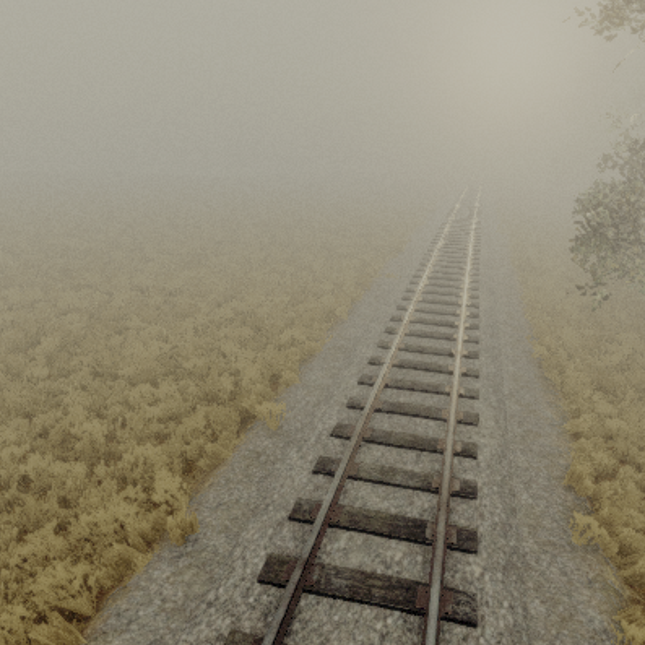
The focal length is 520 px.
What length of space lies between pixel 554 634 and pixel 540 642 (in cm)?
22

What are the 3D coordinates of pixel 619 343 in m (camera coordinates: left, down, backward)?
(-9.01, 0.64, -15.05)

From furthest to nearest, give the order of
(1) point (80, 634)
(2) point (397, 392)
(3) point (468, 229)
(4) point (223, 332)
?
(3) point (468, 229)
(4) point (223, 332)
(2) point (397, 392)
(1) point (80, 634)

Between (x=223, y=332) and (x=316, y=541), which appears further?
(x=223, y=332)

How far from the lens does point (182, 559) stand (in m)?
6.58

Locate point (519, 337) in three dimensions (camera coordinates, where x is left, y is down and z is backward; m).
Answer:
(-5.54, 0.41, -14.19)

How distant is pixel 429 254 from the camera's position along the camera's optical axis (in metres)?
23.7

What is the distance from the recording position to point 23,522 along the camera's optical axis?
773cm

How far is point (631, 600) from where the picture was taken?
6.41m

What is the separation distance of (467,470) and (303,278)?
13315 millimetres

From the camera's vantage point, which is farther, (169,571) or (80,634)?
(169,571)

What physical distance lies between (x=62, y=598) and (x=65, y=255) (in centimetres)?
1955

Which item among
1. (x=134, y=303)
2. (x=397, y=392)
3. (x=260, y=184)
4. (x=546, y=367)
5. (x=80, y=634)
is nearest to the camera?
(x=80, y=634)

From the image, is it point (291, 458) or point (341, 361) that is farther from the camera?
point (341, 361)

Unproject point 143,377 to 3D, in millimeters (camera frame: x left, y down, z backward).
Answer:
(3817, 1196, -11570)

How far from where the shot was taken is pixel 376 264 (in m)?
22.7

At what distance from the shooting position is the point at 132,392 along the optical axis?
1110cm

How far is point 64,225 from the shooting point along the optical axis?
29.9 meters

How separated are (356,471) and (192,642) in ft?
10.8

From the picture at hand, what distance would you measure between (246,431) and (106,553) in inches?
139

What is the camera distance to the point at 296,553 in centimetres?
644
